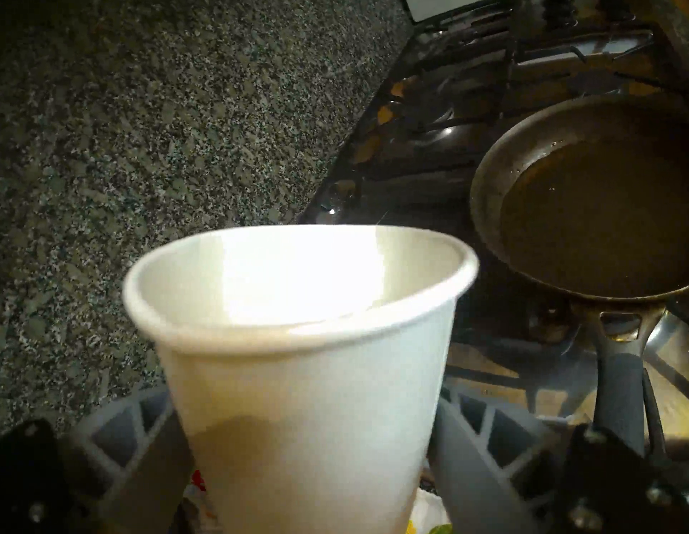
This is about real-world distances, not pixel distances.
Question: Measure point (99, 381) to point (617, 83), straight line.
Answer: 26.8 inches

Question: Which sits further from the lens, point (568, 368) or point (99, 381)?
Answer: point (99, 381)

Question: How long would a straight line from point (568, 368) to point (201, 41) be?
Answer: 21.2 inches

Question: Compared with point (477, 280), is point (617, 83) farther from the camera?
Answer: yep

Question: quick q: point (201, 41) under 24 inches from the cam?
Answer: yep

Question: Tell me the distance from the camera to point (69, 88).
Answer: 12.0 inches

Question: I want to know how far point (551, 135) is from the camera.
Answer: 12.2 inches

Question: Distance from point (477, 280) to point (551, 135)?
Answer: 6.1 inches

